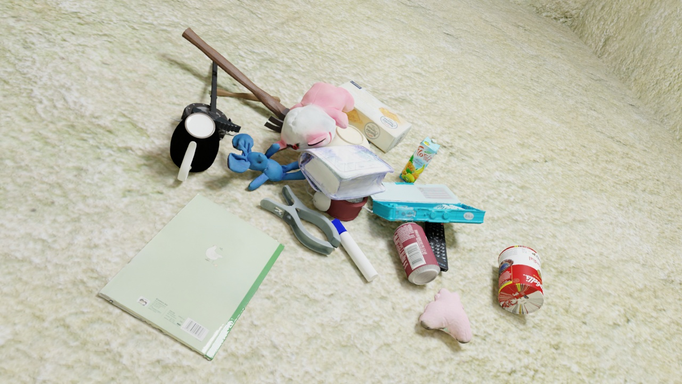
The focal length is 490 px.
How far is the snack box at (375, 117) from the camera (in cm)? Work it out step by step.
Endpoints: (339, 86), (404, 136)
Physical size ≈ 21.2 cm
Size in the image = √((404 − 339)² + (136 − 86)²) = 82 px
Distance = focal length × physical size ÷ size in the image = 490 × 21.2 ÷ 82 = 126.7 cm
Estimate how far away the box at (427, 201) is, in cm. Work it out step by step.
Endpoints: (372, 207), (485, 211)
Physical size ≈ 24.7 cm
Size in the image = √((485 − 372)² + (211 − 207)²) = 113 px
Distance = focal length × physical size ÷ size in the image = 490 × 24.7 ÷ 113 = 107.1 cm
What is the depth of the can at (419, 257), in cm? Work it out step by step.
Endpoints: (402, 224), (427, 283)
Physical size ≈ 12.5 cm
Size in the image = √((427 − 402)² + (283 − 224)²) = 64 px
Distance = focal length × physical size ÷ size in the image = 490 × 12.5 ÷ 64 = 95.7 cm
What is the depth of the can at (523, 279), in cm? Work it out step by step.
Endpoints: (520, 245), (520, 314)
Physical size ≈ 14.3 cm
Size in the image = 314 − 245 = 69 px
Distance = focal length × physical size ÷ size in the image = 490 × 14.3 ÷ 69 = 101.6 cm
